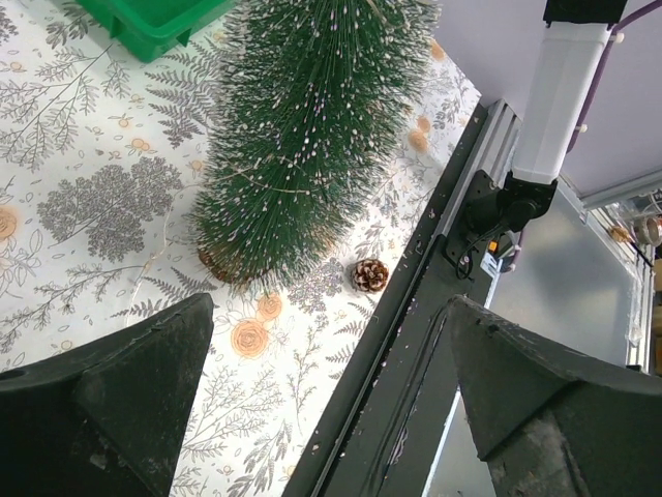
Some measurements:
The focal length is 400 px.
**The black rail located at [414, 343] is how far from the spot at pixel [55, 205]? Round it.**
~42 cm

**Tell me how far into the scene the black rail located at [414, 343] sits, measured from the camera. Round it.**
~52 cm

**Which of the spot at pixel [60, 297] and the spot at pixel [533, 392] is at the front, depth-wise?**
The spot at pixel [533, 392]

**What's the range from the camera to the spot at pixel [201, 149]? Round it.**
~44 cm

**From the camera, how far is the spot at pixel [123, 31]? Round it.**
~40 cm

